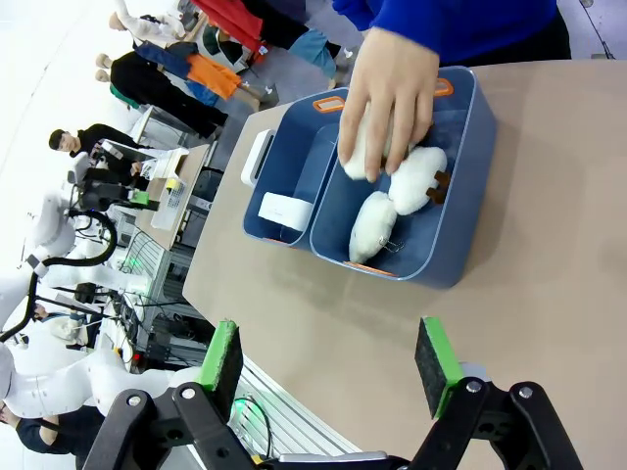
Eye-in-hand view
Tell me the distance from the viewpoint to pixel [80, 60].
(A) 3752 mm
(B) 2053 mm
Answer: A
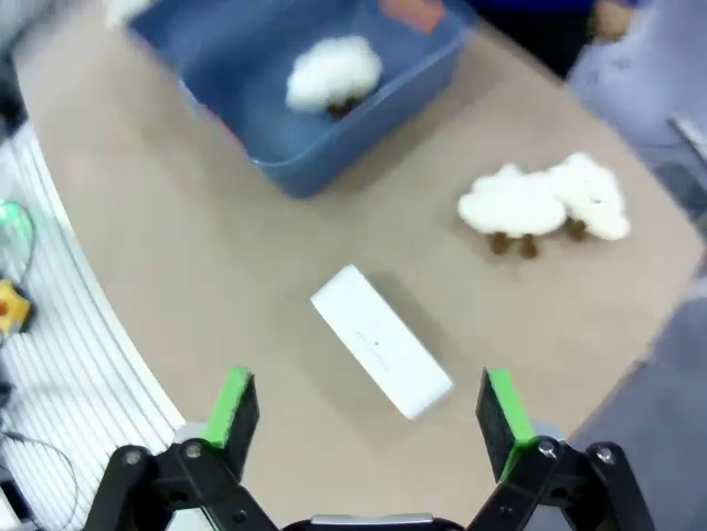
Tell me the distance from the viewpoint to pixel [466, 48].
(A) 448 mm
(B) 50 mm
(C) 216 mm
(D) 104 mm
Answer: A
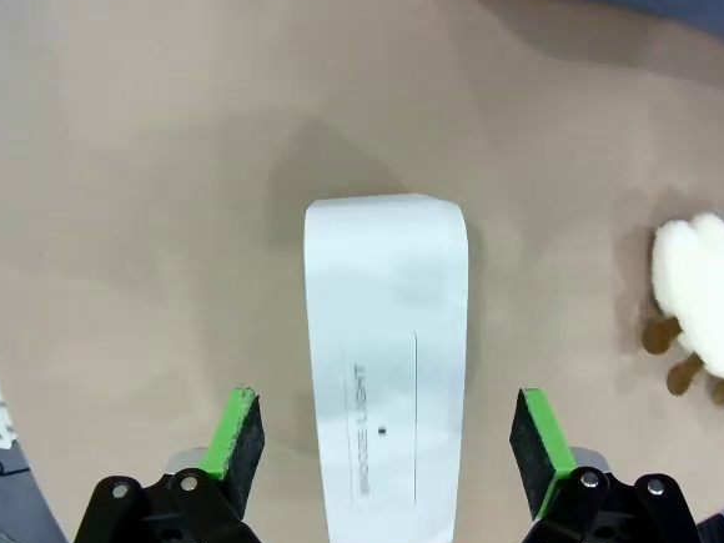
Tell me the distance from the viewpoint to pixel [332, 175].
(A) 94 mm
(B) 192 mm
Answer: B
